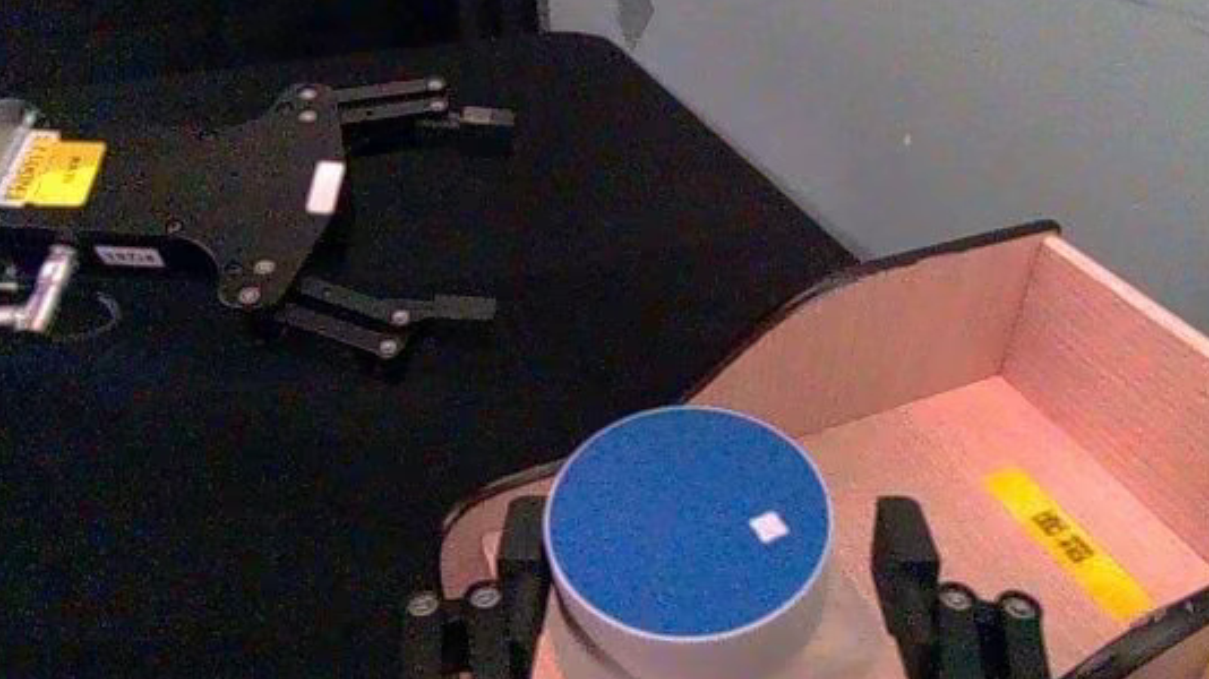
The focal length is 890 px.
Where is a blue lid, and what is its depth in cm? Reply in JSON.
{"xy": [689, 523], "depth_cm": 14.5}
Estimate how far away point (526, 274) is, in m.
0.48
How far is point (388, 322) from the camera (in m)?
0.25
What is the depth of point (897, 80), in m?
0.45
